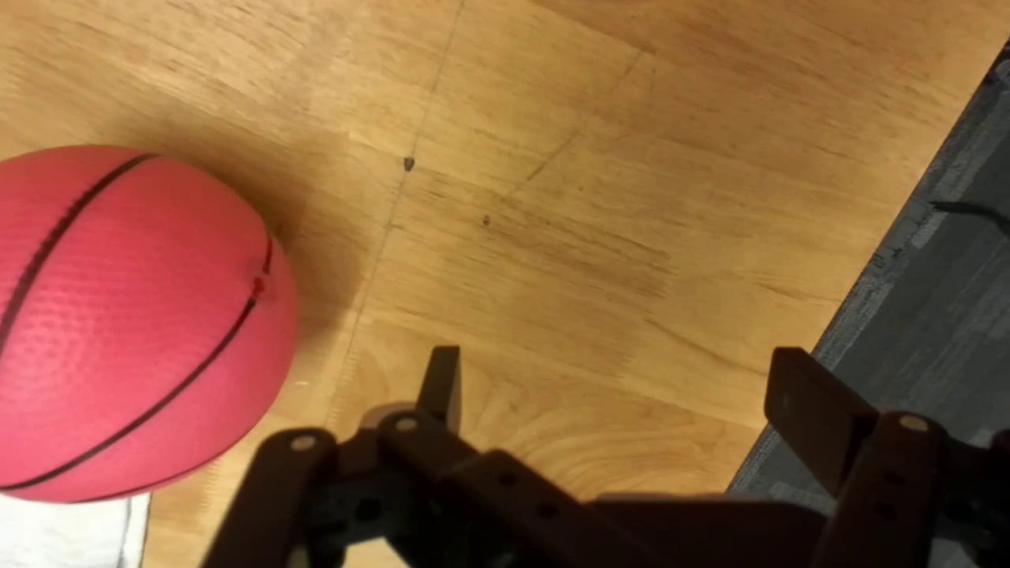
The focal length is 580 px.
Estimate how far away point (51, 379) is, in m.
0.147
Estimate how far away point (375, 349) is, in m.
0.280
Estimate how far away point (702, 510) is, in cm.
9.4
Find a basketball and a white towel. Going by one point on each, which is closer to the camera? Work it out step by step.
Basketball: pixel (148, 286), depth ≈ 15.8 cm
White towel: pixel (85, 535), depth ≈ 29.1 cm
Comparison: 15.8 < 29.1
Closer to the camera: basketball
